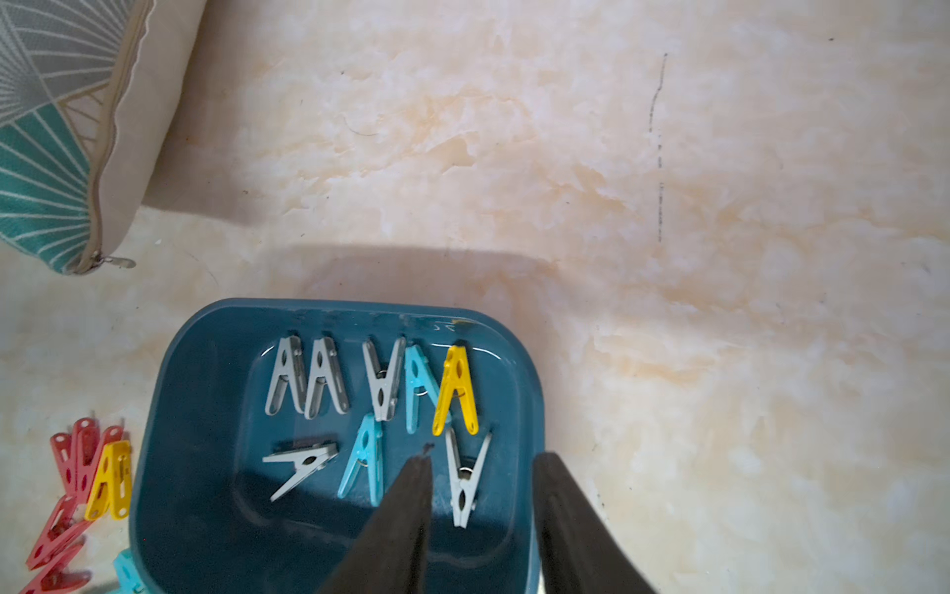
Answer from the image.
by how far is the yellow clothespin at (110, 496) above or below the gripper axis in the wrist cam image
Answer in centimeters. Round it.
=> down by 17 centimeters
What lateral correction lines the TCP up with the yellow clothespin at (110, 496), in centimeters? Round it.
=> left by 30 centimeters
How much more must the gripper move forward for its fingers to be level with the yellow clothespin at (110, 496), in centimeters? Round it.
=> 11 centimeters
How close are the fingertips to the teal-blue clothespin at (367, 450), distance-wise, in centimeters? Round it.
=> 17 centimeters
